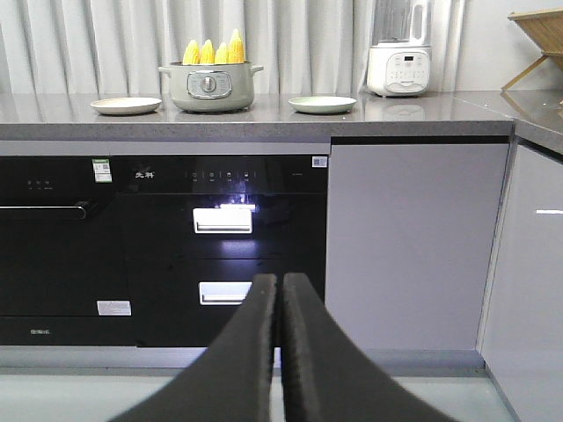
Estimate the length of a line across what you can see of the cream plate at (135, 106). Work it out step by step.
True size ≈ 19.3 cm
Endpoints: (92, 108), (160, 105)
Apparent size = sqrt((160 - 92)^2 + (108 - 105)^2) = 68 px
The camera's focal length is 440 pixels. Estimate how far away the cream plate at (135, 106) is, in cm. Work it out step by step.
Depth = focal length * true size / apparent size = 440 * 19.3 / 68 = 124.9 cm
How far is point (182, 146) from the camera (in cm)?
115.7
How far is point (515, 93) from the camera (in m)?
1.596
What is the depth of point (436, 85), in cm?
168.8
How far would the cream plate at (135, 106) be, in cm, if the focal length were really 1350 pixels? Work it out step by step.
Depth = focal length * true size / apparent size = 1350 * 19.3 / 68 = 383.2 cm
